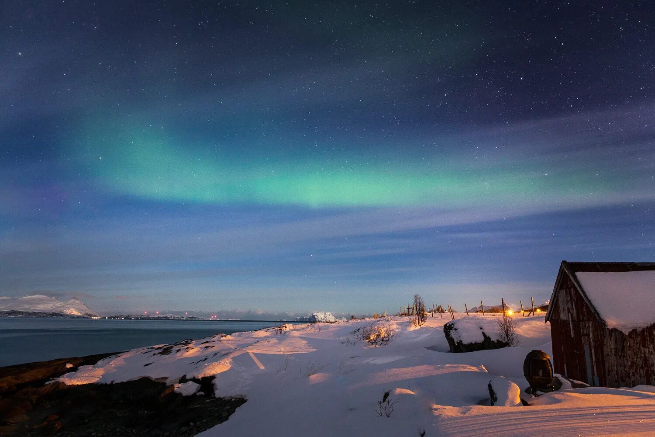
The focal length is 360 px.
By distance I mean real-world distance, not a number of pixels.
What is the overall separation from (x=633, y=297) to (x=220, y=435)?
1644cm

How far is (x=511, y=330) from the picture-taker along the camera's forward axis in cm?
1948

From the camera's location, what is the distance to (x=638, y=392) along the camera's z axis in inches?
400

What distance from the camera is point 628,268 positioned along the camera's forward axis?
53.8 ft

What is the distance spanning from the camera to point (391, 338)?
23203 mm

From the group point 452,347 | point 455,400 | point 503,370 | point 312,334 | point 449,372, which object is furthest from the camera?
point 312,334

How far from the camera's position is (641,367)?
43.3 ft

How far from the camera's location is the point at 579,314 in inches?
603

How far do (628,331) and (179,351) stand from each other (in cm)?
2334

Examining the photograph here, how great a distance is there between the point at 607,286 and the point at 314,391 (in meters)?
12.7

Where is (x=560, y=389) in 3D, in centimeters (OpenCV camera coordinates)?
(801, 587, 1251)

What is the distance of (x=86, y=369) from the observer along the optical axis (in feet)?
81.3

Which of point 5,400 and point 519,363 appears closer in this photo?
point 519,363

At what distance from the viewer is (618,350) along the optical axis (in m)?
13.6

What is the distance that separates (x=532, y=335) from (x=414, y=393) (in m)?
13.6

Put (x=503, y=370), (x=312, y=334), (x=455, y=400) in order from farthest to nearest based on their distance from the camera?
1. (x=312, y=334)
2. (x=503, y=370)
3. (x=455, y=400)

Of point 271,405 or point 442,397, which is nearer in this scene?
point 442,397

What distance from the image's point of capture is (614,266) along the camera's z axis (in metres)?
16.6

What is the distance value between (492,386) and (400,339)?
1277 cm

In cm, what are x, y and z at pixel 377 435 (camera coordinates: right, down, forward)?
(139, 605, 1015)

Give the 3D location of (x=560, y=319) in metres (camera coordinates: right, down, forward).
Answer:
(10.65, 4.60, 16.59)

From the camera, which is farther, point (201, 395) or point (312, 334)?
point (312, 334)

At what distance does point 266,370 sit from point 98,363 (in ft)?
57.9
